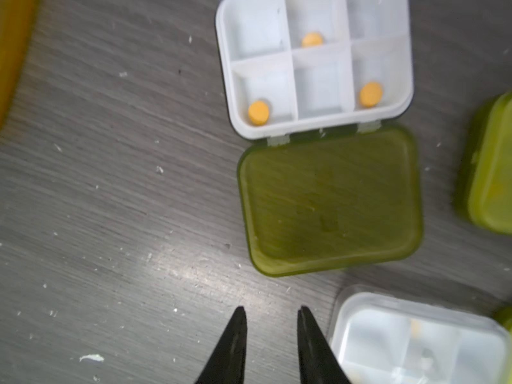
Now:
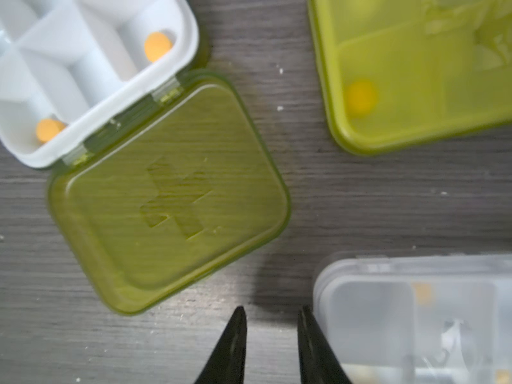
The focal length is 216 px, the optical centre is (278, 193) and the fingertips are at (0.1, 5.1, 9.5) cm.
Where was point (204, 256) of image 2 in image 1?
[329, 251]
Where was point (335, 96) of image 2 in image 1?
[486, 185]
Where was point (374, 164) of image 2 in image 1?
[473, 233]
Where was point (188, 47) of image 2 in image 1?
[400, 108]
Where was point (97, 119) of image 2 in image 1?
[313, 124]
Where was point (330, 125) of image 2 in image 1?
[471, 200]
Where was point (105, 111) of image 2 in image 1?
[322, 122]
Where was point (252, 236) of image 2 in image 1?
[374, 251]
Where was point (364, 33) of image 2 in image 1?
out of view
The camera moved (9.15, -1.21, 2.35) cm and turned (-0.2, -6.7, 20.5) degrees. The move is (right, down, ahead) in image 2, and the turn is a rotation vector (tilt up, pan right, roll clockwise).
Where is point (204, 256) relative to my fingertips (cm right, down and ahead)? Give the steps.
In image 1: (329, 251)
Lens distortion: small
Without the rotation = (329, 251) rotated by (0.2, 6.7, -20.5) degrees = (374, 226)
Shift in x = 374 - 204 = 170 px
Pixels from centre = 374 - 278 = 96 px
Depth = (focal length * move right - pixels from centre * move ahead) / shift = (216 * 9.15 - 96 * 2.35) / 170 = (1976.4 - 225.6) / 170 = 1750.8 / 170 = 10.3 cm
Right of the camera ~ -3.5 cm
Down from the camera ~ 2.8 cm
From the fingertips = (right, down, depth) - fingertips = (-3.5, 2.8, 10.3) - (0.1, 5.1, 9.5) = (-3.6, -2.3, 0.8) cm
Between the fingers? no
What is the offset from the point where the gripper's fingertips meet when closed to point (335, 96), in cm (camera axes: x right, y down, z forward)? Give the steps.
In image 1: (486, 185)
Lens distortion: small
Without the rotation = (486, 185) rotated by (0.2, 6.7, -20.5) degrees = (522, 96)
Shift in x = 522 - 335 = 187 px
Pixels from centre = 522 - 278 = 244 px
Depth = (focal length * move right - pixels from centre * move ahead) / shift = (216 * 9.15 - 244 * 2.35) / 187 = (1976.4 - 573.4) / 187 = 1403 / 187 = 7.5 cm
Right of the camera ~ 2.0 cm
Down from the camera ~ -3.1 cm
From the fingertips = (right, down, depth) - fingertips = (2.0, -3.1, 7.5) - (0.1, 5.1, 9.5) = (1.9, -8.2, -2.0) cm
Between the fingers? no
